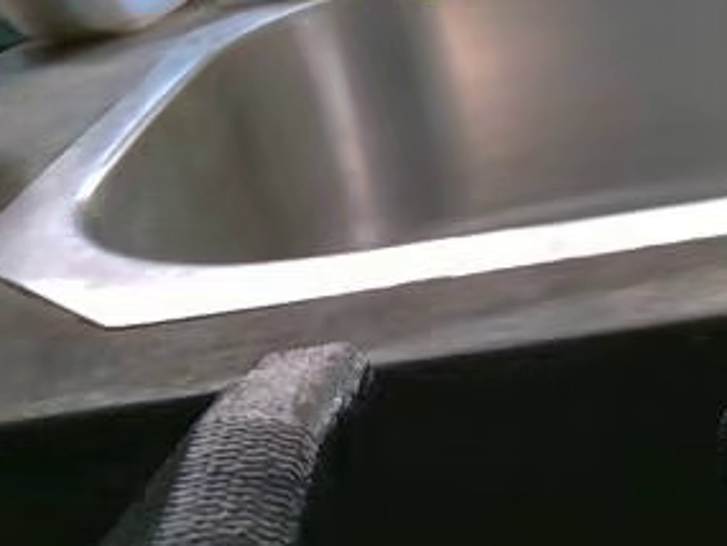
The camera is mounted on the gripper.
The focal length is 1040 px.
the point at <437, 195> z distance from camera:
0.687 m
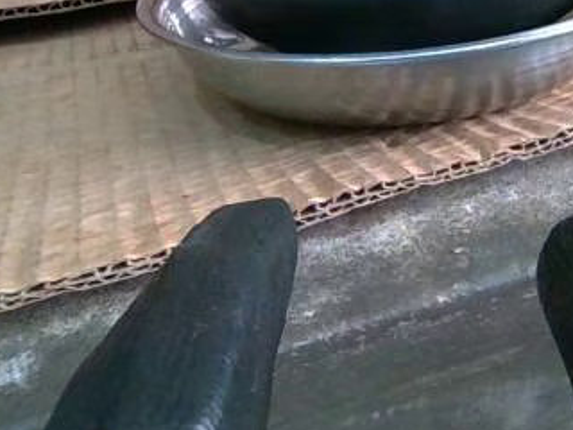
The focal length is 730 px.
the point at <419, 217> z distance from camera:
0.166 m
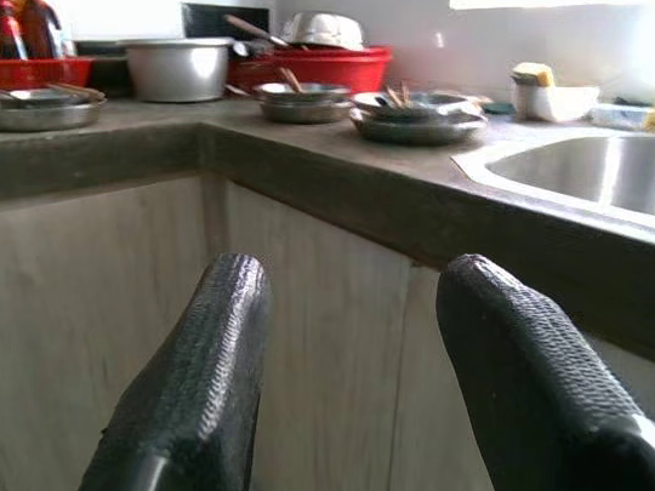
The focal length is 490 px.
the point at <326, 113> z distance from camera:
0.757 m
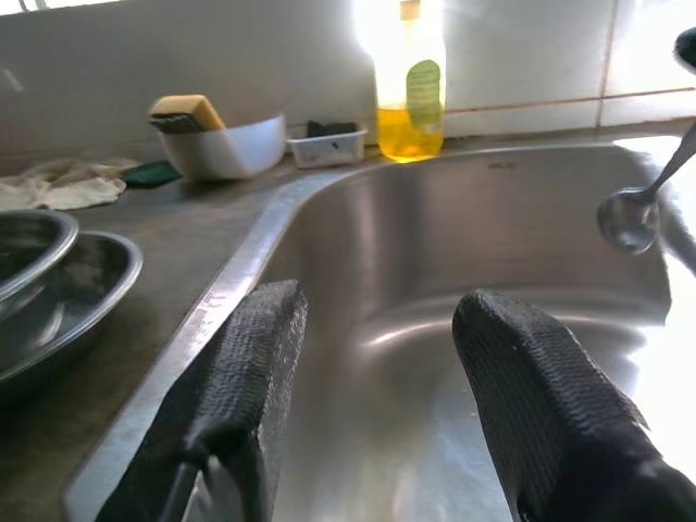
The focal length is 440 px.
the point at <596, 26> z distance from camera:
0.454 m
